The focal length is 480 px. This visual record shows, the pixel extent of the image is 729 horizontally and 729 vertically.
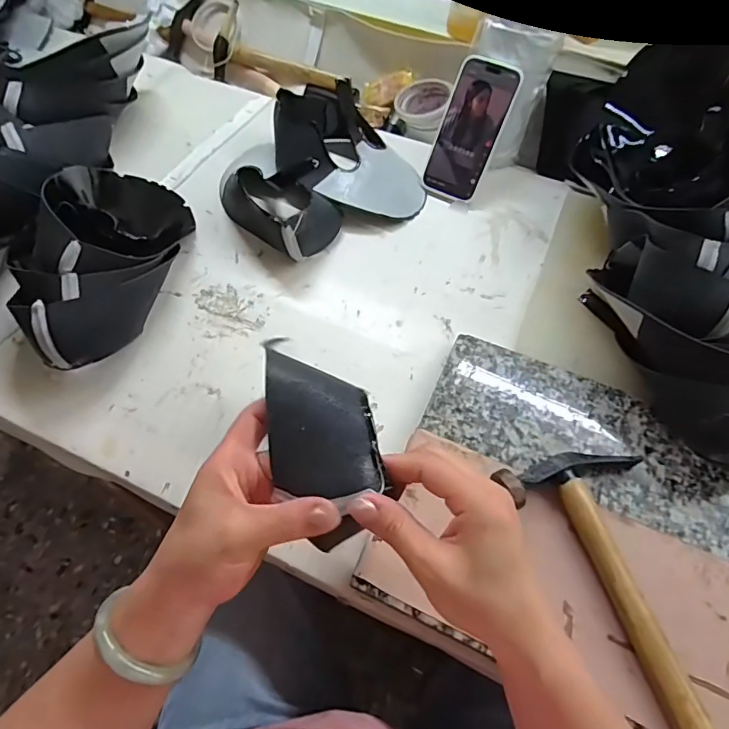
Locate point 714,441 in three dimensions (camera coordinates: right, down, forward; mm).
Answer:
(299, 66, 408)

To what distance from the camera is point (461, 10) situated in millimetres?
705

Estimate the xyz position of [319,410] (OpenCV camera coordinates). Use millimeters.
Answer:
(-27, 28, 289)

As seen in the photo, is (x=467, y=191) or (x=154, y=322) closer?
(x=154, y=322)

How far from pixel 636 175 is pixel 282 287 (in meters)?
0.465

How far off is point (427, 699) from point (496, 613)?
33.62 inches

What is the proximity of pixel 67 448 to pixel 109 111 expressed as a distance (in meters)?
0.470

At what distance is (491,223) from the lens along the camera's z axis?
63.8 cm

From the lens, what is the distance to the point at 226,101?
29.90 inches

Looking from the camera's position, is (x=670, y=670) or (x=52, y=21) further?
(x=52, y=21)

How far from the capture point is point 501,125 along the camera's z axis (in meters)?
0.606

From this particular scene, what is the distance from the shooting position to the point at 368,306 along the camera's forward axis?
57.4 cm

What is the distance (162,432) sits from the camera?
19.49 inches

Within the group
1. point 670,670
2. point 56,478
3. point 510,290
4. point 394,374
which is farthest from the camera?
point 56,478

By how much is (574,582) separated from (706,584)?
11.2 centimetres

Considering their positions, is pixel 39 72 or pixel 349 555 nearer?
pixel 349 555

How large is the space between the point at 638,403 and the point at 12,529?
132.5cm

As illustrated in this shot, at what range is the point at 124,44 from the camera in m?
0.636

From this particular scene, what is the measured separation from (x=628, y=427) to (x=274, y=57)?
81.1 cm

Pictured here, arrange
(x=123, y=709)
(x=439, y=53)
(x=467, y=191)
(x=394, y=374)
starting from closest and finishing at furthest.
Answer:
(x=123, y=709)
(x=394, y=374)
(x=467, y=191)
(x=439, y=53)

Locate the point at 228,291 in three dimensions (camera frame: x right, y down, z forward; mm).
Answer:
(-165, -88, 580)

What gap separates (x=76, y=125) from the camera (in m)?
0.611

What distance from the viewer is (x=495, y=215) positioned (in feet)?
2.117
